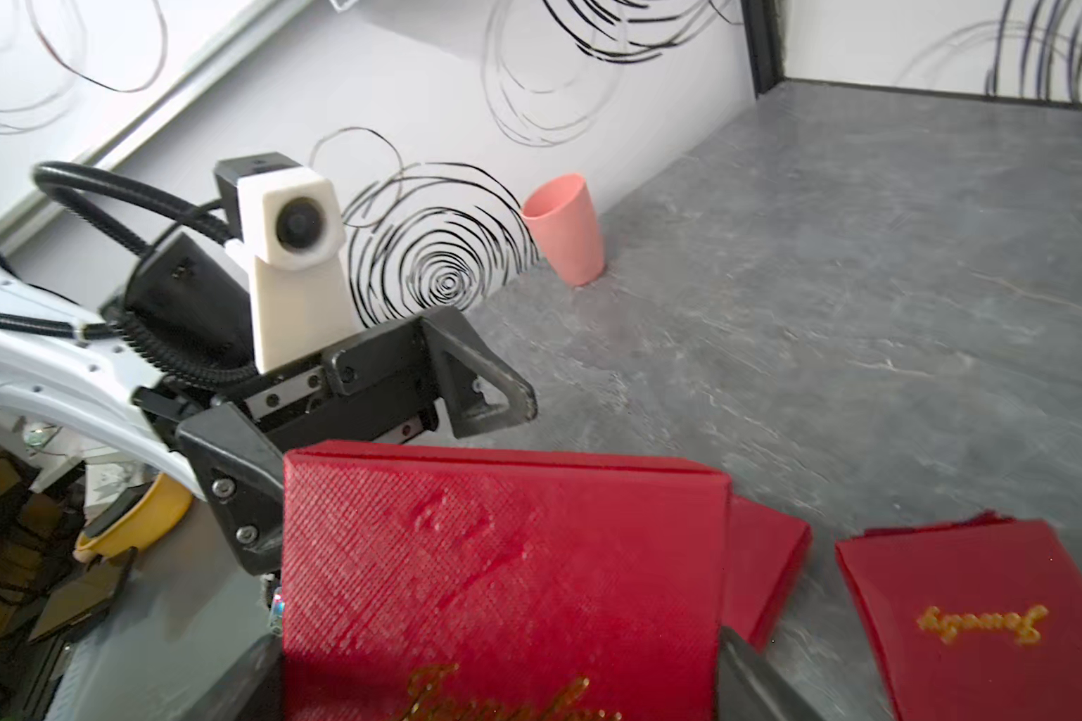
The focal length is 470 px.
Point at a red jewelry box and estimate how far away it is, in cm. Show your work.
Pixel: (491, 607)
Edge pixels: (285, 624), (719, 635)
Span in pixels = √((719 − 285)² + (635 − 624)²) = 434 px
Actual span ≈ 7.6 cm
Distance from the camera = focal length × actual span ÷ span in pixels = 470 × 7.6 ÷ 434 = 8.2 cm
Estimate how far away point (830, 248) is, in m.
0.426
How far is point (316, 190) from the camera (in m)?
0.186
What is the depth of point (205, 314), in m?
0.246
